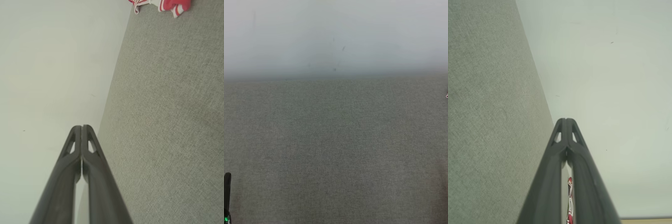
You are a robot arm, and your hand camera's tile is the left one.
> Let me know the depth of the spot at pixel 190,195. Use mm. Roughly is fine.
176 mm
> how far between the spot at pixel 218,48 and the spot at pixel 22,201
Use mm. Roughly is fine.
993 mm
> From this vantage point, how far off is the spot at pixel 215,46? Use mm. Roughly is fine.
170 mm
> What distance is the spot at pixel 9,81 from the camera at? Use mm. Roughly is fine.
555 mm
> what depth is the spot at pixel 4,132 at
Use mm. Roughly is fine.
638 mm
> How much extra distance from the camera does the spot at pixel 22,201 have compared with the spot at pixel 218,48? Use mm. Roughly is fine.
660 mm
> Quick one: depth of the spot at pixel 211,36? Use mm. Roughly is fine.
175 mm
